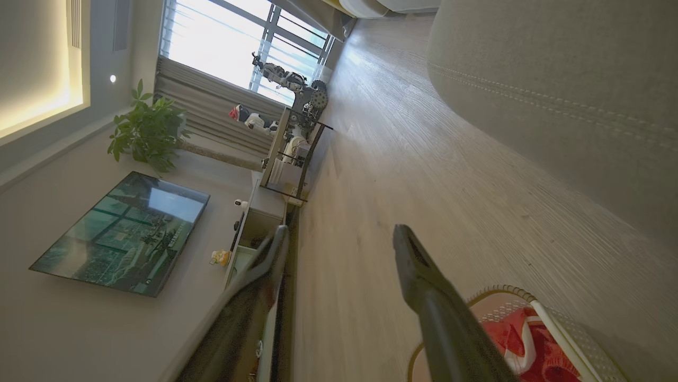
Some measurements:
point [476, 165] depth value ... 67.0 cm
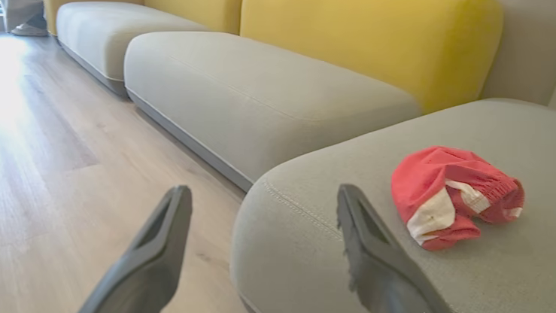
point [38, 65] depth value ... 208.1 cm
